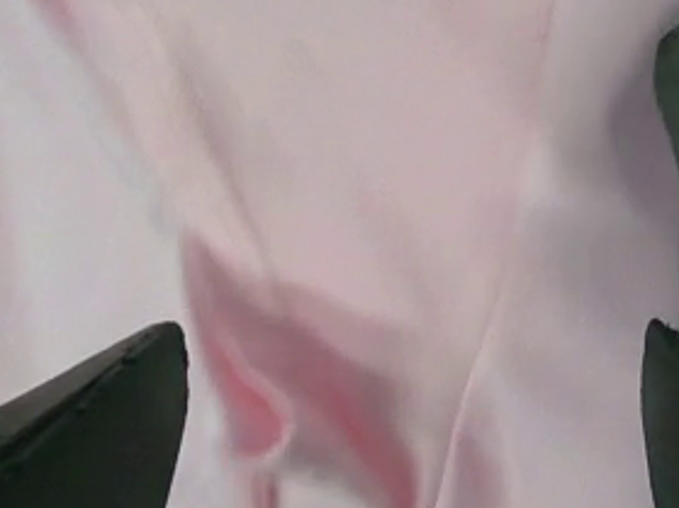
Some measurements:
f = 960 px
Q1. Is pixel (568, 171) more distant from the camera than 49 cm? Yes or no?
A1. No.

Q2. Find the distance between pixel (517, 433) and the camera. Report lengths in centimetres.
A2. Around 22.7 cm.

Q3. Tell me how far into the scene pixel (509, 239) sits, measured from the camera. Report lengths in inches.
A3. Around 8.2 in.

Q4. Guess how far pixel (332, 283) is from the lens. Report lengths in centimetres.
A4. Around 24.3 cm.

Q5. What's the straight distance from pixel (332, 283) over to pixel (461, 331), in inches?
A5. Around 1.5 in.

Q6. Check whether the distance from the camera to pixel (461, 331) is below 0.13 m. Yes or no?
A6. No.

